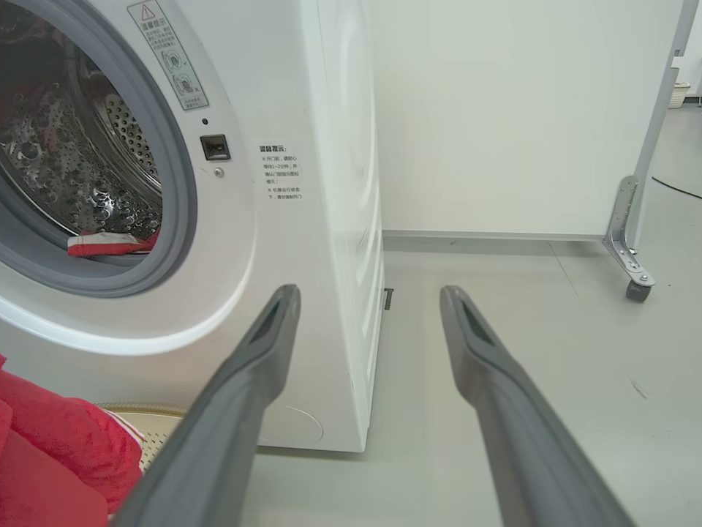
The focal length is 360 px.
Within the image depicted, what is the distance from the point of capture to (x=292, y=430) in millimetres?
482

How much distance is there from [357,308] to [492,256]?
0.64 m

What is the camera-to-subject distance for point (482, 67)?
2.250 ft

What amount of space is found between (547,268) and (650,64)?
45.8 centimetres

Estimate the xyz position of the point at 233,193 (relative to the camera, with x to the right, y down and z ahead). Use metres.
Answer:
(-0.103, -0.061, 0.314)

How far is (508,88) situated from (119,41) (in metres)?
0.68

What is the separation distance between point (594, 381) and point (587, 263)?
389 mm

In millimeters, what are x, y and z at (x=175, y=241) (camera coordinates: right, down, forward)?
(-171, -21, 349)

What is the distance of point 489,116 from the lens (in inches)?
29.01

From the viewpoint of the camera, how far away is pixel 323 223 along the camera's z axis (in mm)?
301

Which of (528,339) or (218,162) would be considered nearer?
(218,162)

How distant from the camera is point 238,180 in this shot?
0.31m

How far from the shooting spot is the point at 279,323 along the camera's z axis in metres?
0.09

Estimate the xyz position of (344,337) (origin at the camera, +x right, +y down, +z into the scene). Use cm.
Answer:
(-0.8, 7.6, 37.4)

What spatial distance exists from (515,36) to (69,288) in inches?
31.66

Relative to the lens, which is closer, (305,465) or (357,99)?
(357,99)

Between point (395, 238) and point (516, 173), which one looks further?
point (395, 238)

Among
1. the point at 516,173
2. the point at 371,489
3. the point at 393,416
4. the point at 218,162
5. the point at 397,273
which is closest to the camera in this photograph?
the point at 218,162

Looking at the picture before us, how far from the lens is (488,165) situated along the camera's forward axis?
2.613 ft

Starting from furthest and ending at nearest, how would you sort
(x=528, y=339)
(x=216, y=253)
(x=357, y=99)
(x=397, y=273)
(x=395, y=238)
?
(x=395, y=238), (x=397, y=273), (x=528, y=339), (x=357, y=99), (x=216, y=253)

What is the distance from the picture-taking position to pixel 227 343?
0.40 metres

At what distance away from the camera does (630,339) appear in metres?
0.67

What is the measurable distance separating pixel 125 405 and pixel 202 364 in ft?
0.46
